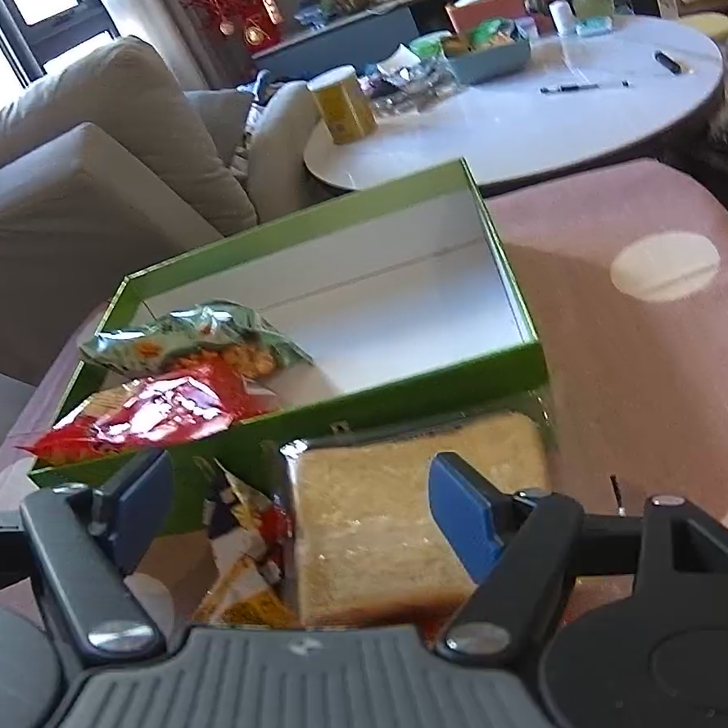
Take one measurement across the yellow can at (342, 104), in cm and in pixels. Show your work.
Physical size ≈ 12.3 cm
Opposite edges: (328, 71), (358, 139)
Size in pixels = √((358 - 328)² + (139 - 71)²) = 74 px
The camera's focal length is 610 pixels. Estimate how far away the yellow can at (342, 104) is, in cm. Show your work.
Distance = focal length × physical size / size in pixels = 610 × 12.3 / 74 = 101.4 cm
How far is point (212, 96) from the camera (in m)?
0.89
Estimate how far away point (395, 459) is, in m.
0.23
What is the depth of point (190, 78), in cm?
222.9
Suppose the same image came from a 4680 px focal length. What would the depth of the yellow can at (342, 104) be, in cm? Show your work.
Distance = focal length × physical size / size in pixels = 4680 × 12.3 / 74 = 777.9 cm
